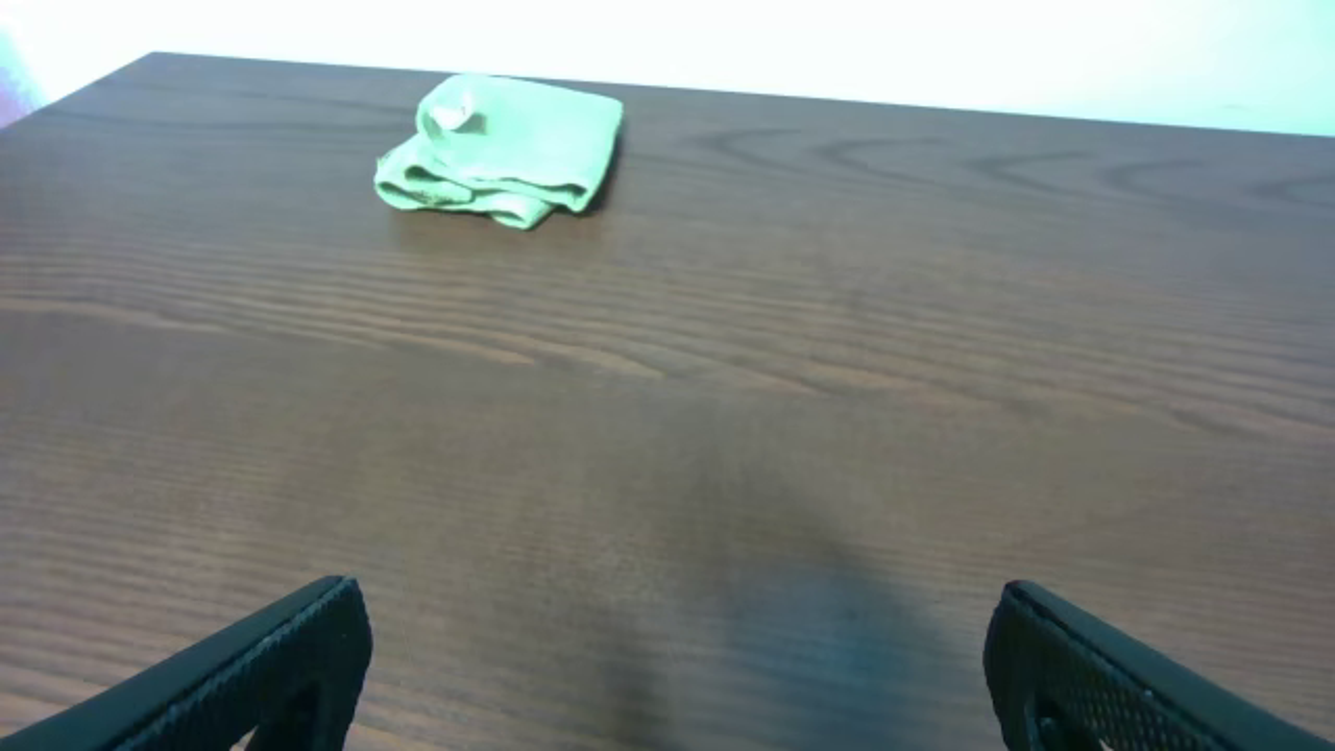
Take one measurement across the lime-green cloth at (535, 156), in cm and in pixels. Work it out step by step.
Physical size ≈ 11.9 cm
Endpoints: (413, 137), (604, 168)
Size in the image = √((604 - 413)² + (168 - 137)²) = 193 px
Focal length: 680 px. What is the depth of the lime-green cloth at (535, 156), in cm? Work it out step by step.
Distance = focal length × physical size / size in the image = 680 × 11.9 / 193 = 41.9 cm
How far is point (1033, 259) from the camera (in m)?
0.406
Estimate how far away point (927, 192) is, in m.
0.461
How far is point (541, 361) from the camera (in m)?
0.331
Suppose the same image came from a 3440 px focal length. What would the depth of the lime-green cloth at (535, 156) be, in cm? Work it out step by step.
Distance = focal length × physical size / size in the image = 3440 × 11.9 / 193 = 212.1 cm
